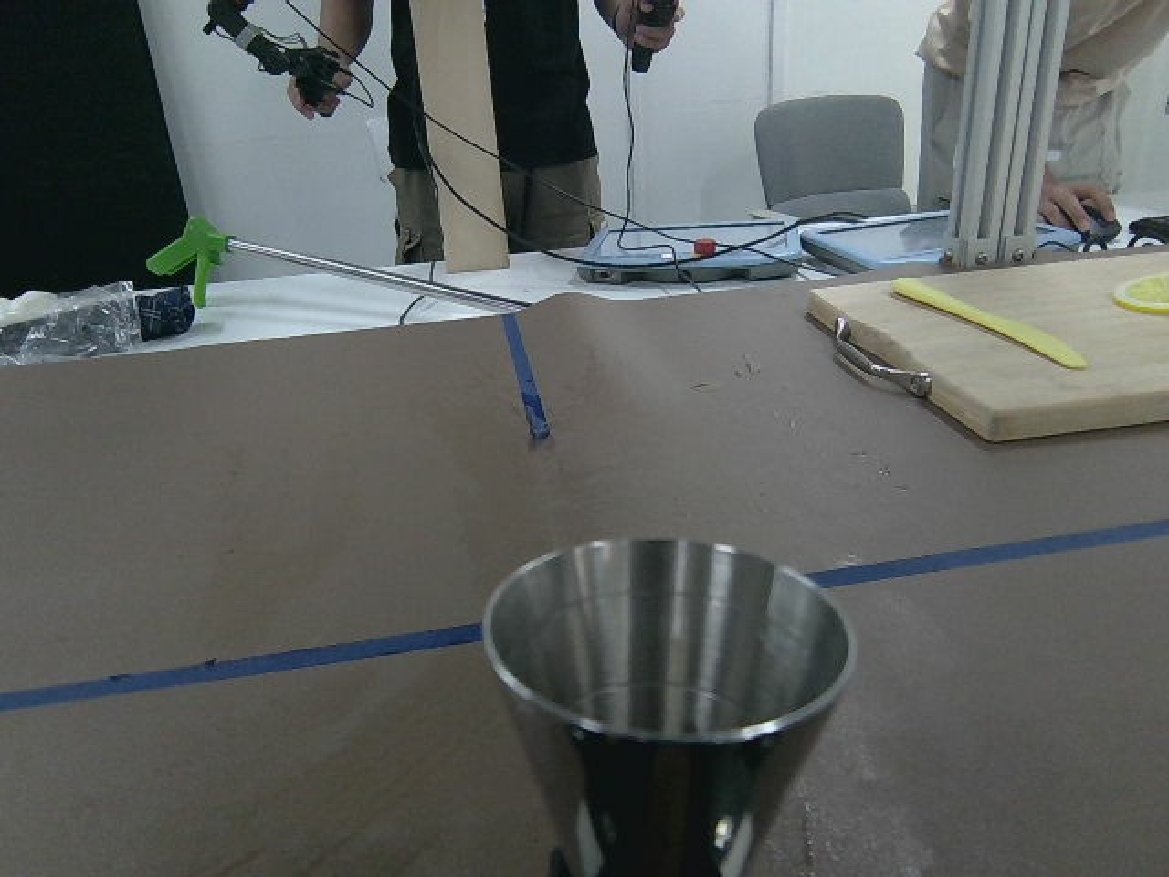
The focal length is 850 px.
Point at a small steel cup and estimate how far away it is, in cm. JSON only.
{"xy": [669, 684], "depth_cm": 21.3}
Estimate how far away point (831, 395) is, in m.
0.479
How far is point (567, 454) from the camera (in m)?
0.434
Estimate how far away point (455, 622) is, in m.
0.314
